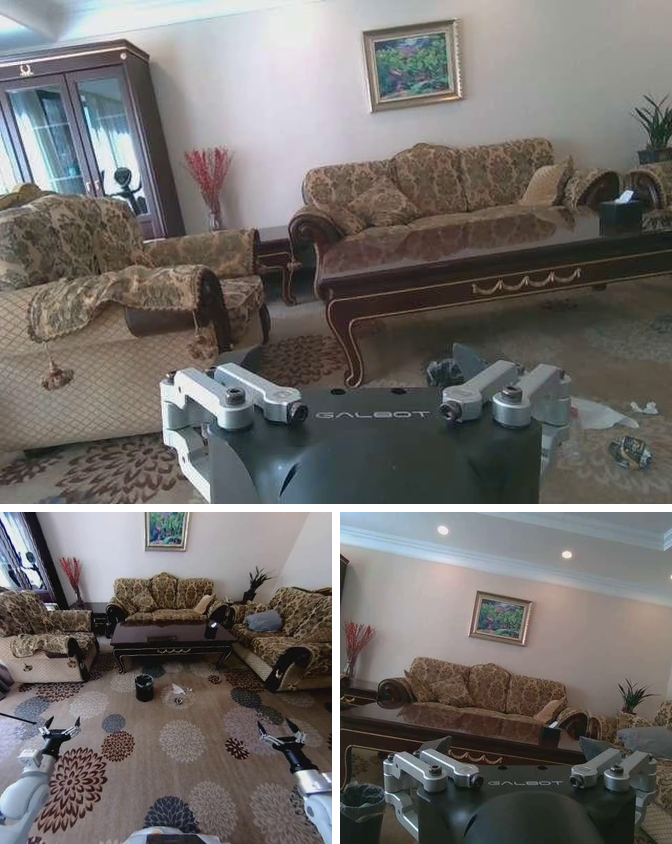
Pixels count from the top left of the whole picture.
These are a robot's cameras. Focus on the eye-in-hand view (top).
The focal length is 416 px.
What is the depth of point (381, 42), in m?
3.423
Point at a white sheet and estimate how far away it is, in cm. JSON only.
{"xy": [602, 414], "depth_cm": 137.2}
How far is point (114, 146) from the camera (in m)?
3.213
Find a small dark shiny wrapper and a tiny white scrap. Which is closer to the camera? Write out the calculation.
Small dark shiny wrapper: pixel (629, 451), depth ≈ 117.0 cm
Tiny white scrap: pixel (643, 407), depth ≈ 138.9 cm
Compare the depths: 117.0 < 138.9
Closer to the camera: small dark shiny wrapper
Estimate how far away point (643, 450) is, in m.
1.155
